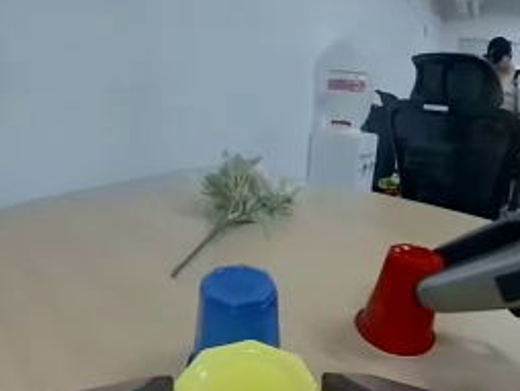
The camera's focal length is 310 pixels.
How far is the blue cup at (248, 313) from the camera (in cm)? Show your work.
Actual size ≈ 4.7 cm
Edges: (199, 313), (277, 313)
Size in pixels = 277 − 199 = 78 px
Distance from the camera = focal length × actual size / size in pixels = 310 × 4.7 / 78 = 18.7 cm
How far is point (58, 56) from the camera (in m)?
0.618
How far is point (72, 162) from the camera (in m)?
0.719
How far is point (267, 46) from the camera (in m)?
1.197
